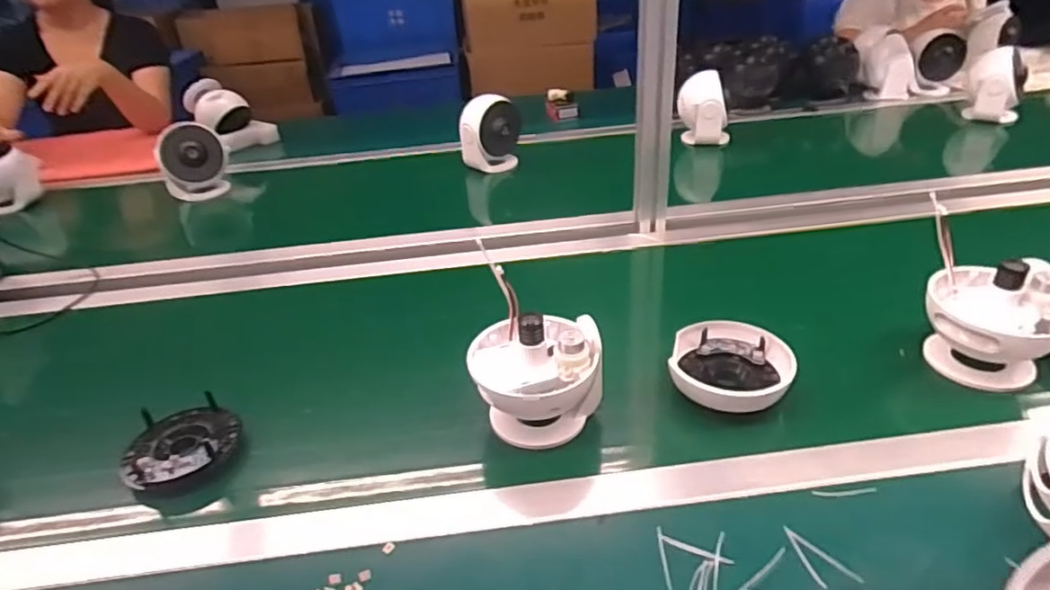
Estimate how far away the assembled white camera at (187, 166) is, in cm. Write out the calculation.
Endpoints: (192, 121), (192, 202)
Actual size ≈ 15.9 cm
Apparent size = 202 − 121 = 81 px
Focal length ≈ 610 px
Depth = focal length × actual size / apparent size = 610 × 15.9 / 81 = 119.7 cm
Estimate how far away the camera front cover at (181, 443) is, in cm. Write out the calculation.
Endpoints: (128, 445), (240, 445)
Actual size ≈ 10.6 cm
Apparent size = 240 − 128 = 112 px
Depth = focal length × actual size / apparent size = 610 × 10.6 / 112 = 57.7 cm
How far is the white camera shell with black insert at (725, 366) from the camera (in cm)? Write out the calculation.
Endpoints: (667, 366), (798, 366)
Actual size ≈ 13.1 cm
Apparent size = 798 − 667 = 131 px
Depth = focal length × actual size / apparent size = 610 × 13.1 / 131 = 61.0 cm
